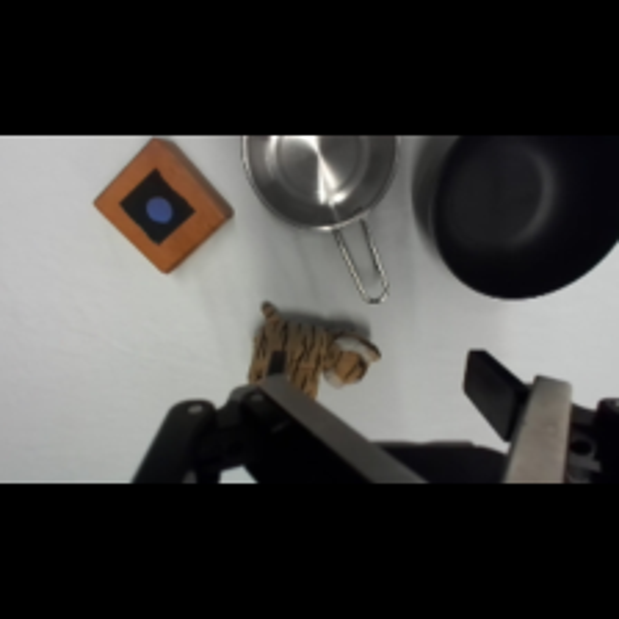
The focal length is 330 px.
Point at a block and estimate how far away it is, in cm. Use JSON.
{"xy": [161, 203], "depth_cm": 30.5}
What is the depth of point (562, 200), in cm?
33.7
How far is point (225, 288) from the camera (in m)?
0.371
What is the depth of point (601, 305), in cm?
38.6
